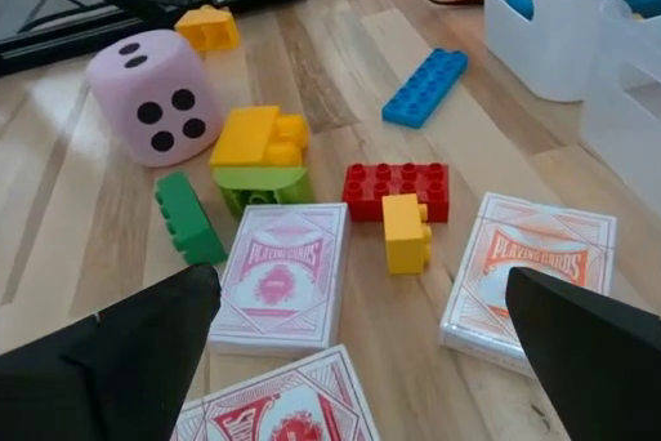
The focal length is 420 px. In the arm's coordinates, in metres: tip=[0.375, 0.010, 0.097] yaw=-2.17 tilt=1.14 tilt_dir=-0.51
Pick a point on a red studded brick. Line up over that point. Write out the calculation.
Red studded brick: at (394, 187)
Going straight down, the gripper lands at: (392, 421)
Gap right in the picture ≈ 0.017 m
Gap up in the picture ≈ 0.126 m
Picture right, in the arm's axes = (cos(yaw), sin(yaw)) = (cos(-2.17), sin(-2.17)) = (-0.564, -0.826)
Picture up, in the arm's axes = (-sin(yaw), cos(yaw)) = (0.826, -0.564)
Move = gap right · picture right + gap up · picture up = 0.017 · (-0.564, -0.826) + 0.126 · (0.826, -0.564) = (0.094, -0.085) m
Goal = tip + move = (0.375, 0.010) + (0.094, -0.085) = (0.469, -0.075) m
Distance to move = √(0.094² + (-0.085)²) = 0.127 m
Lined up before the move (within 0.02 m)? 0.127 ≥ 0.02, so no
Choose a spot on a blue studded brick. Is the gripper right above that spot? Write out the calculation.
Blue studded brick: at (425, 87)
Going straight down, the gripper lands at: (392, 421)
Gap right in the picture ≈ 0.054 m
Gap up in the picture ≈ 0.240 m
Picture right, in the arm's axes = (cos(yaw), sin(yaw)) = (cos(-2.17), sin(-2.17)) = (-0.564, -0.826)
Picture up, in the arm's axes = (-sin(yaw), cos(yaw)) = (0.826, -0.564)
Move = gap right · picture right + gap up · picture up = 0.054 · (-0.564, -0.826) + 0.240 · (0.826, -0.564) = (0.168, -0.180) m
Goal = tip + move = (0.375, 0.010) + (0.168, -0.180) = (0.543, -0.170) m
Distance to move = √(0.168² + (-0.180)²) = 0.246 m
Lined up (within 0.02 m)? 0.246 ≥ 0.02, so no
